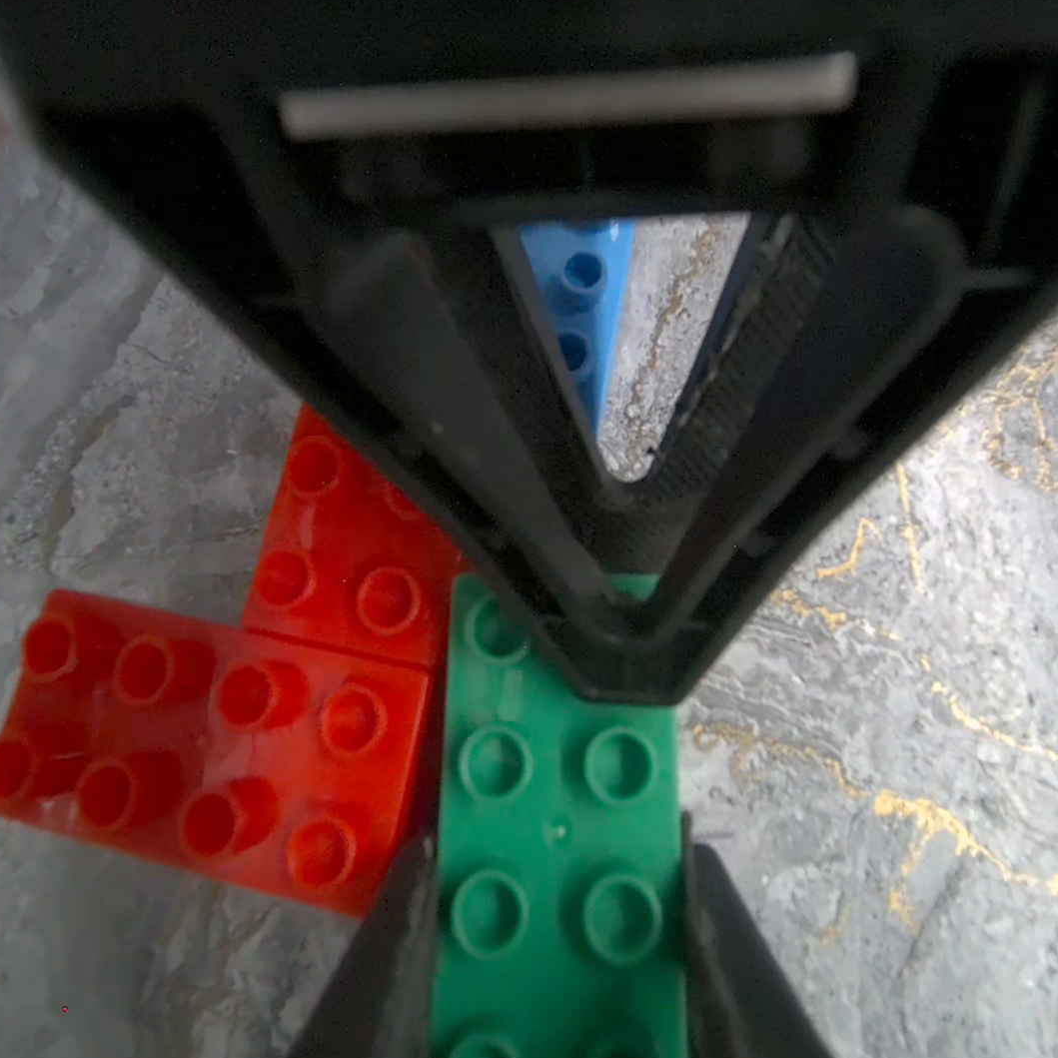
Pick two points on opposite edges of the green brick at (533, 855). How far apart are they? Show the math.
Actual size ≈ 3.0 cm
Edge pixels: (440, 855), (680, 855)
Size in the image = 680 - 440 = 240 px
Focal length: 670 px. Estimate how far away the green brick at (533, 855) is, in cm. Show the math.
Distance from the camera = focal length · actual size / size in the image = 670 · 3.0 / 240 = 8.4 cm
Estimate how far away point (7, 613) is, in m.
0.142
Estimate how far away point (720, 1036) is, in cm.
6.2
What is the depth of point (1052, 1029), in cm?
11.4
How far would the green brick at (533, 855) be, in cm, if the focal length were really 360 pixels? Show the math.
Distance from the camera = focal length · actual size / size in the image = 360 · 3.0 / 240 = 4.5 cm
